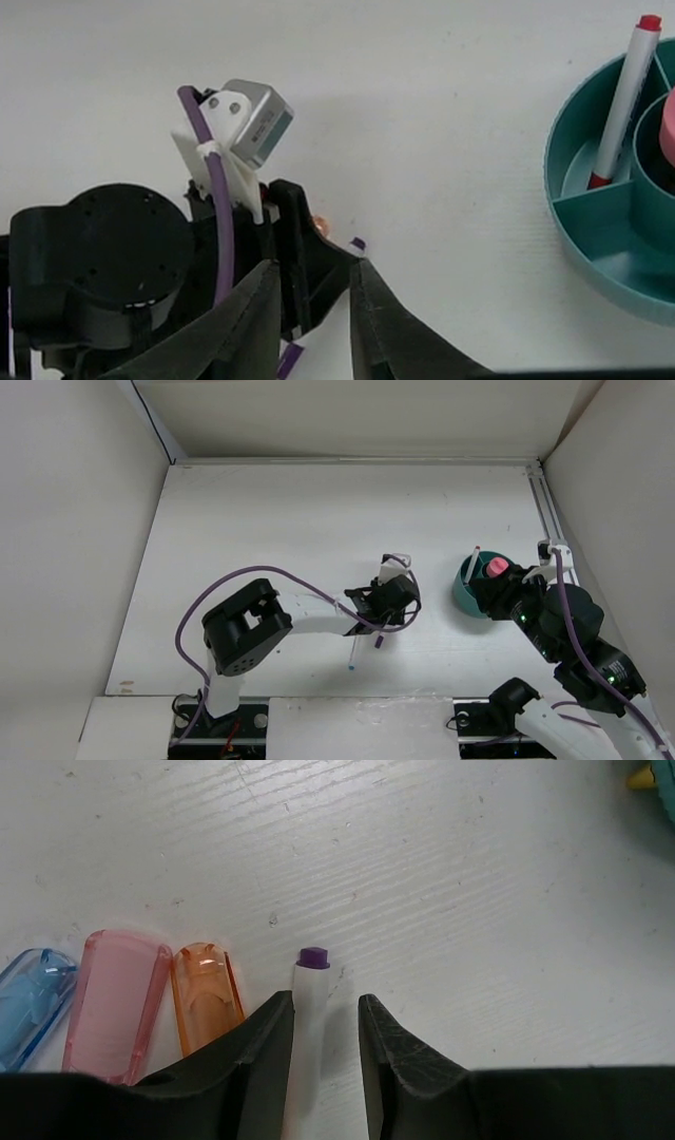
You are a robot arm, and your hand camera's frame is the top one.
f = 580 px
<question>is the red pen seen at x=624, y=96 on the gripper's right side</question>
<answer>yes</answer>
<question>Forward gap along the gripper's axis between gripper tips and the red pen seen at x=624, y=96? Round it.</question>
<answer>16 centimeters</answer>
